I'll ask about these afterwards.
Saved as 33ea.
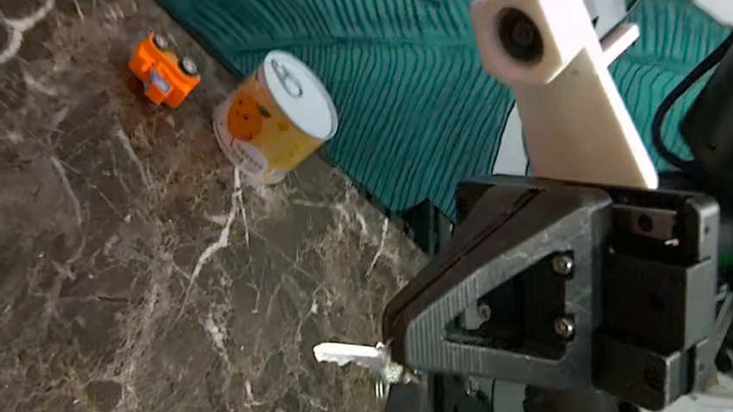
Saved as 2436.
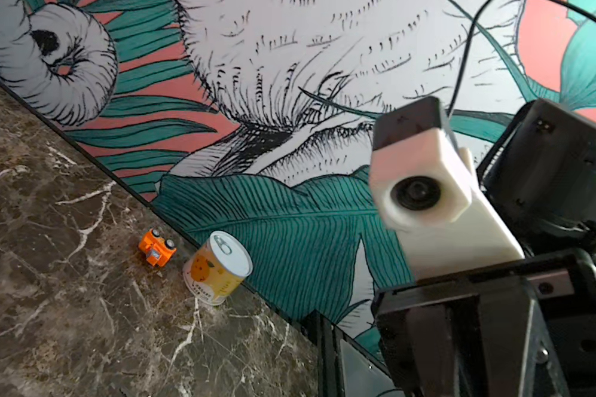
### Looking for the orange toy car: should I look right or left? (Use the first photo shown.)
Left.

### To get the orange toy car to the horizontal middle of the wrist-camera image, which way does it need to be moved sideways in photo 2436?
Right.

